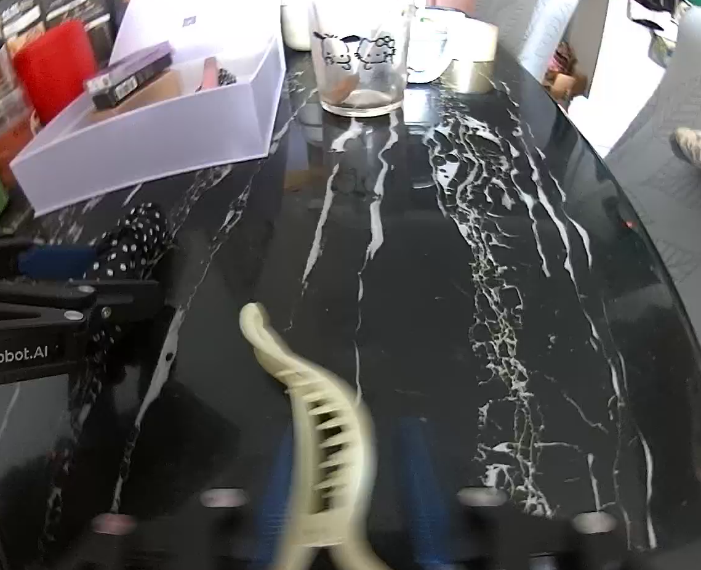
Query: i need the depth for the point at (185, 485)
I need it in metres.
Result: 0.113 m
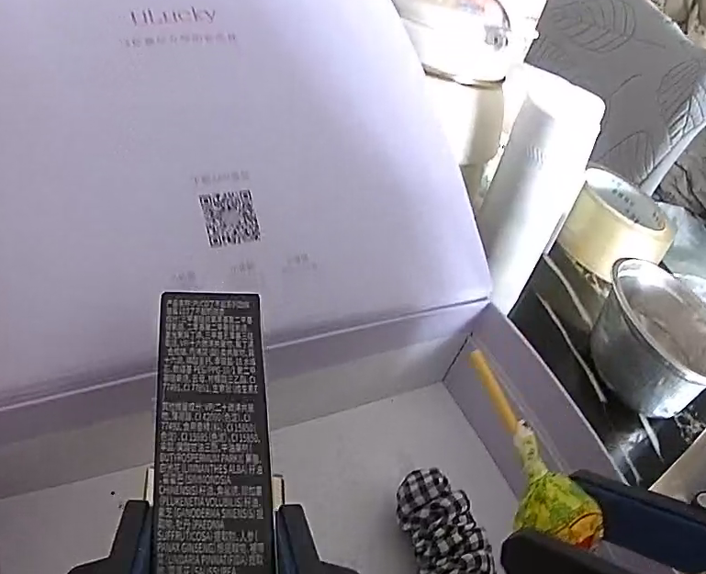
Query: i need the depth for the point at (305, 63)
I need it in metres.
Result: 0.221 m
